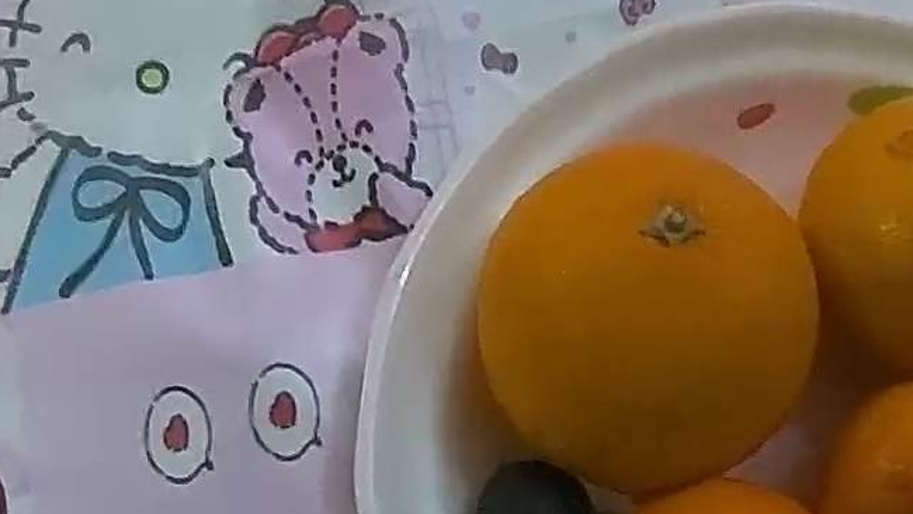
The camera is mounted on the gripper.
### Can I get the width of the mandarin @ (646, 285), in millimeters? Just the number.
59

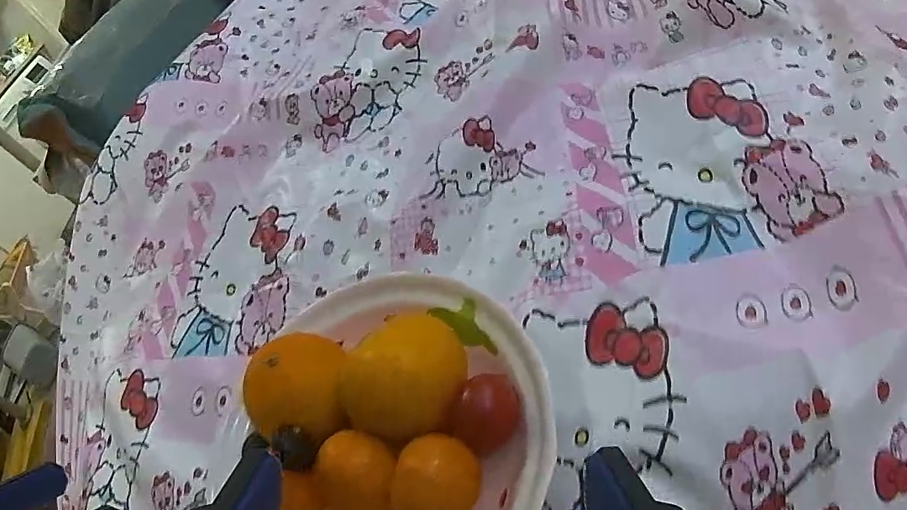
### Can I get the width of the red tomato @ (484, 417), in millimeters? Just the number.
28

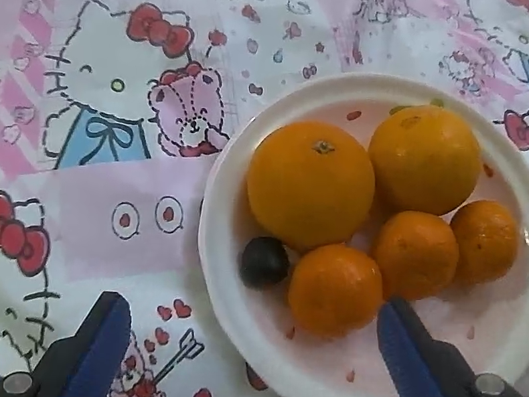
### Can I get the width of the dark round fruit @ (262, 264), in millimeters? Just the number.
23

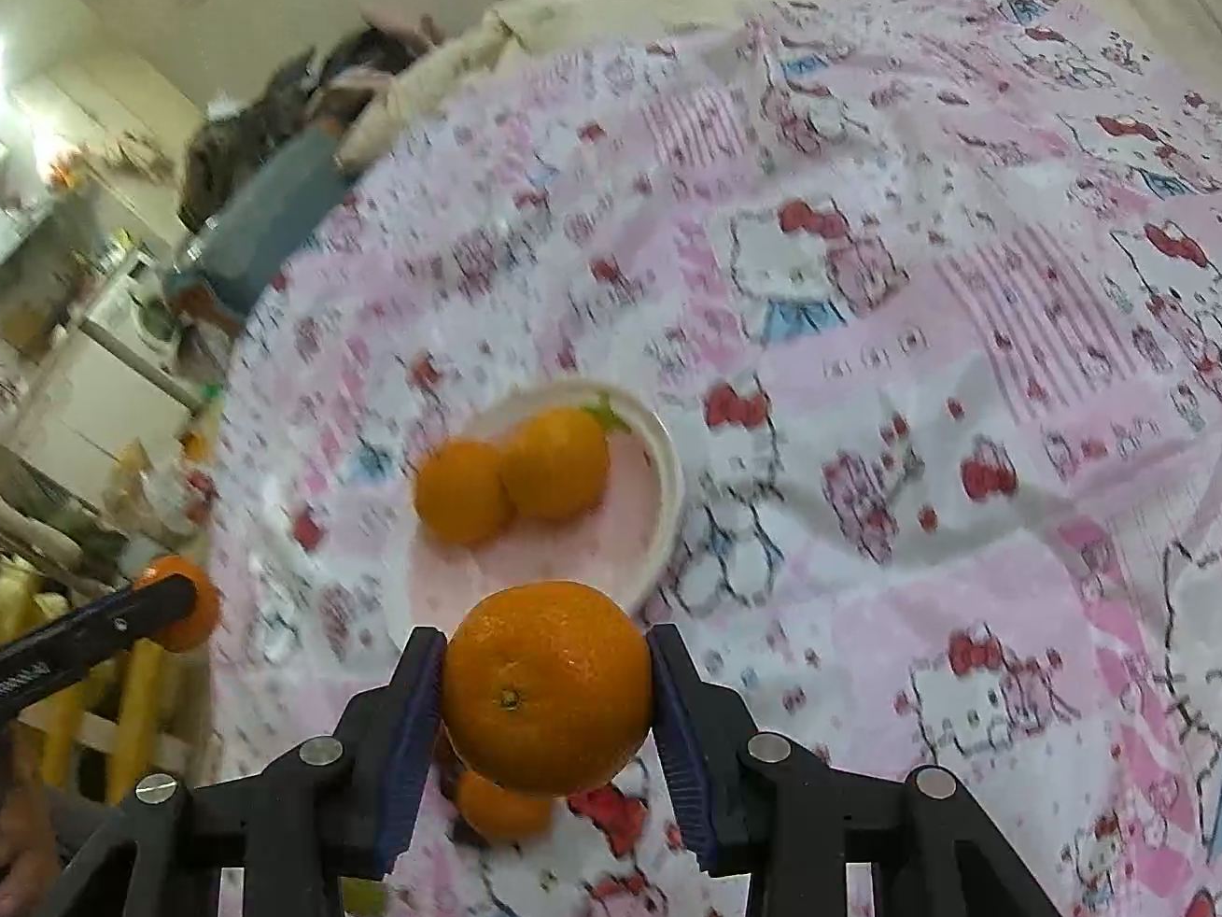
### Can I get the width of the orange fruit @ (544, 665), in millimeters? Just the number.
41

